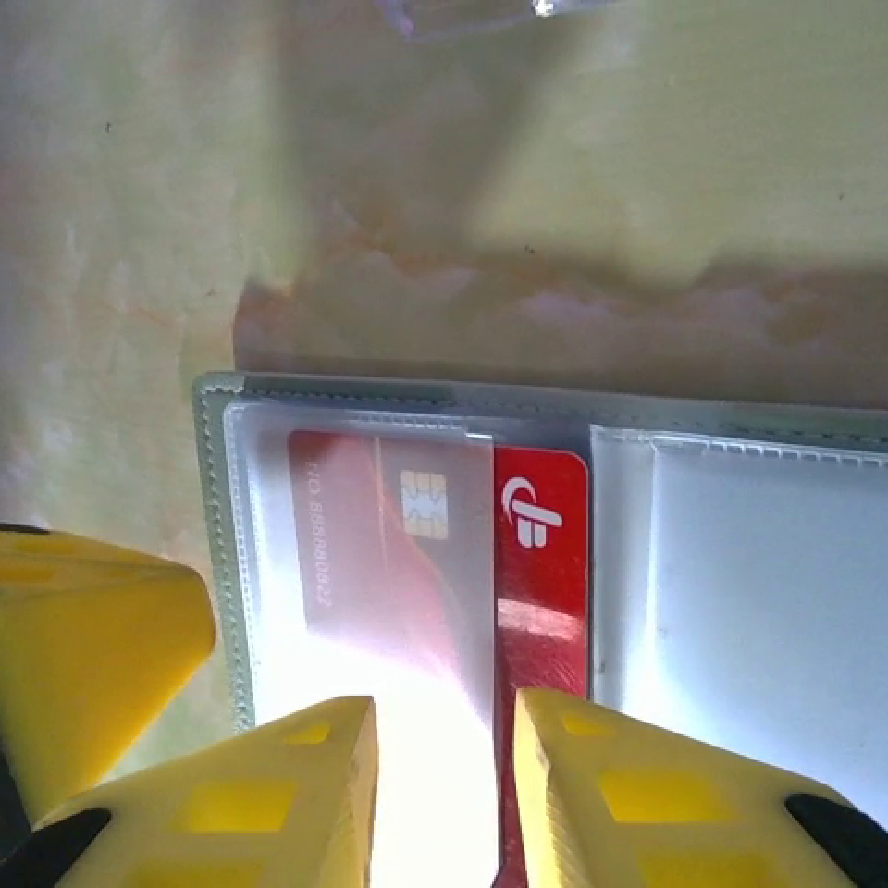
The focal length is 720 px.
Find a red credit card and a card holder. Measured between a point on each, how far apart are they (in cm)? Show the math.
Red credit card: at (541, 535), depth ~ 10.6 cm
Card holder: at (807, 568), depth ~ 8.8 cm
Gap across the image ~ 3.0 cm
Depth gap = 10.6 - 8.8 = 1.8 cm
Distance = sqrt(gap across the image**2 + depth gap**2) = sqrt(3.0**2 + 1.8**2) = 3.5 cm
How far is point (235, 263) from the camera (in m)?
0.140
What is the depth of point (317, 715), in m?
0.083
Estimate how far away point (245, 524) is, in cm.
13.8
